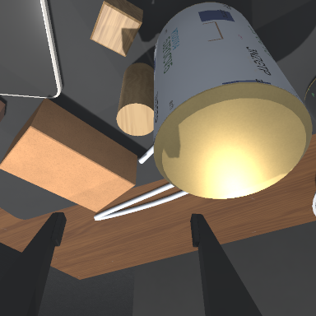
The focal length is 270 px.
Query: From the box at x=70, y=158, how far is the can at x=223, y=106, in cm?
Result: About 15.7 centimetres.
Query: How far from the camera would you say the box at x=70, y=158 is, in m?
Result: Around 0.225 metres.
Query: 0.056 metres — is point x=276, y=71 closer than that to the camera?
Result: No
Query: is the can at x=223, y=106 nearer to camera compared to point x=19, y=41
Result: Yes
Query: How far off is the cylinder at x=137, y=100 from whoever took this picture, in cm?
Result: Approximately 17.1 centimetres.
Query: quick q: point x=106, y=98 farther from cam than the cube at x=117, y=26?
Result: Yes
